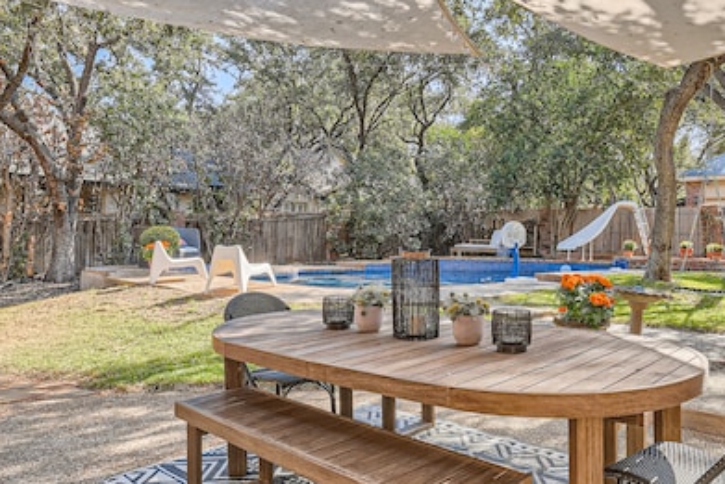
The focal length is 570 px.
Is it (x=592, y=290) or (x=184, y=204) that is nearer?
(x=592, y=290)

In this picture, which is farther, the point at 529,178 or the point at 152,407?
the point at 529,178

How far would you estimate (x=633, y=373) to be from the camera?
1.72 metres

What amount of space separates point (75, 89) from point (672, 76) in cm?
992

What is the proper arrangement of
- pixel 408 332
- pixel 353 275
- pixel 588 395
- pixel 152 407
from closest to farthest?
pixel 588 395 → pixel 408 332 → pixel 152 407 → pixel 353 275

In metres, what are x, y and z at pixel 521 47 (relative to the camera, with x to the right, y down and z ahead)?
(4.60, -5.56, 16.02)

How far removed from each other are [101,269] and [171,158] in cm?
277

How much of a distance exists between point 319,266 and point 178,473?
37.2ft

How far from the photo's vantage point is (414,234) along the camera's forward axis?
15598 millimetres

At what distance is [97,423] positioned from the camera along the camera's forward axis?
381 cm

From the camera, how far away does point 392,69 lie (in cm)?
1607

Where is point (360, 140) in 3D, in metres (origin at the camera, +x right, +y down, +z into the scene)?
(0.03, -2.96, 16.91)

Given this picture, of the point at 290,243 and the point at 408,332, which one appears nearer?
the point at 408,332

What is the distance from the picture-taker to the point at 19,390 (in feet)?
15.3

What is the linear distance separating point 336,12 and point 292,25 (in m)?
0.41

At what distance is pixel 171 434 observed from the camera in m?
3.53

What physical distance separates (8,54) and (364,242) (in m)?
8.52

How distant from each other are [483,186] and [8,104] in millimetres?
10793

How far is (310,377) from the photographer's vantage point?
211 centimetres

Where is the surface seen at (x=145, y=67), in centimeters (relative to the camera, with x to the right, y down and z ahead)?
(-427, -349, 1233)

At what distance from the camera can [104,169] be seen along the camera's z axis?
11962 mm

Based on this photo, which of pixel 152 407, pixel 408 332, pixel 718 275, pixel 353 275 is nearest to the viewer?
pixel 408 332

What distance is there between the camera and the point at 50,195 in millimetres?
10147
